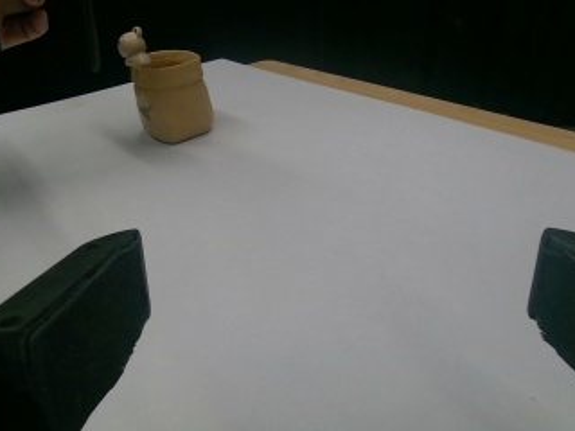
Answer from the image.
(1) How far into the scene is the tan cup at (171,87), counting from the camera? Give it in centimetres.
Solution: Estimated at 38.0 centimetres.
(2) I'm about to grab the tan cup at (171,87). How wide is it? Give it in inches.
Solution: Somewhere near 2.8 inches.
